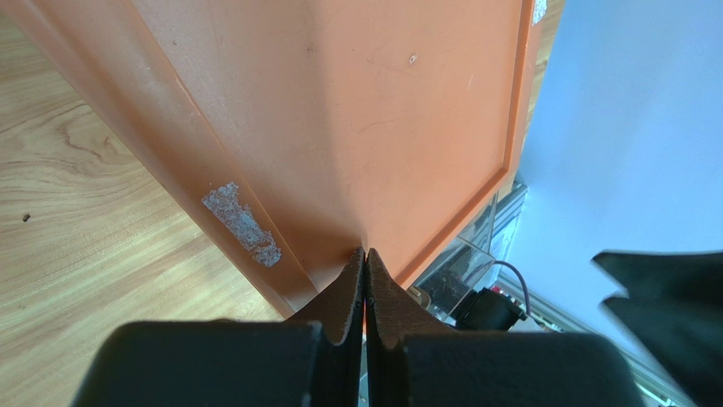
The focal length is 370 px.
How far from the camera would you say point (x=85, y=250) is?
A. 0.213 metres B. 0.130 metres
A
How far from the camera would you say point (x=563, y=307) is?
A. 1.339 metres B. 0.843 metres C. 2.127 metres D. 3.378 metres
B
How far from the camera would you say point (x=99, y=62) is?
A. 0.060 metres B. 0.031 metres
A
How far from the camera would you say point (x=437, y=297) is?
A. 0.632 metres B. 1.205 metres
A
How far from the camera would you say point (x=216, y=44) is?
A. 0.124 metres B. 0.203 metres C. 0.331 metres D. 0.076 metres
D
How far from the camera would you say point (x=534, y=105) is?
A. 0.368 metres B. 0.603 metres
B
